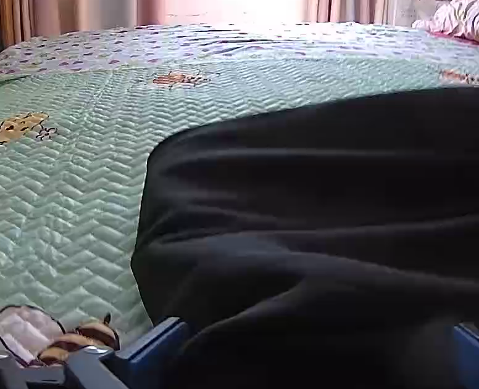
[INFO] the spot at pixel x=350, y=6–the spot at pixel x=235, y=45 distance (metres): 1.572
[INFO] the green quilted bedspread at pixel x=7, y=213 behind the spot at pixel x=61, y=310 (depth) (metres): 0.109
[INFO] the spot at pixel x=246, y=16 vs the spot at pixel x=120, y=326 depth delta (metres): 2.169
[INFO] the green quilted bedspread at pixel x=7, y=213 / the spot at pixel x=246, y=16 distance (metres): 2.287
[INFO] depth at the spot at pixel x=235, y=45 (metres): 1.157
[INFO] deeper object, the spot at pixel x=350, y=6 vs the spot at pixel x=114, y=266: spot at pixel x=350, y=6
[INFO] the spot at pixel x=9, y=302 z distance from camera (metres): 0.268
